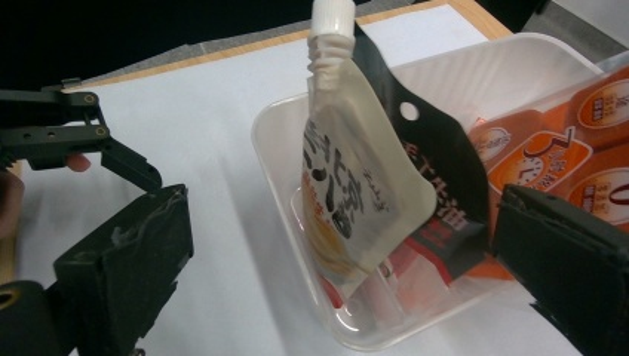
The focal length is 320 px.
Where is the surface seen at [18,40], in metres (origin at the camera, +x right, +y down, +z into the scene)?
(-0.806, -0.374, 0.877)

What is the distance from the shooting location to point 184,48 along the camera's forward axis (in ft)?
3.81

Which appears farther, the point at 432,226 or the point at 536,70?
the point at 536,70

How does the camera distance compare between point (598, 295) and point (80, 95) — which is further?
point (80, 95)

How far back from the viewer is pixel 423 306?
180mm

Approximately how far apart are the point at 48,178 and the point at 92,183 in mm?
39

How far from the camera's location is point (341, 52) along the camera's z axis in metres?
0.12

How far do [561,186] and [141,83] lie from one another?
367 millimetres

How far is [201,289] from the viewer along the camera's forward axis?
23.0 cm

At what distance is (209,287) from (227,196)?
0.07 m

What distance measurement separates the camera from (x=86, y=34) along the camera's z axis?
95.4 centimetres

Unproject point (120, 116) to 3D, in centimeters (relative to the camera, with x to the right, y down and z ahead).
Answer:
(-18.7, -5.9, 31.1)

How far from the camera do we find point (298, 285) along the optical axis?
231 mm

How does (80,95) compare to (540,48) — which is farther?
(540,48)

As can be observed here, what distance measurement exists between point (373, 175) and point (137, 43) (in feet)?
3.96

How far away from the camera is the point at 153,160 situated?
28.5 centimetres

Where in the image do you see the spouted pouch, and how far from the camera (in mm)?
(356,193), 122 mm

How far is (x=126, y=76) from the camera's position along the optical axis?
35.4 cm

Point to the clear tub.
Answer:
(519, 67)
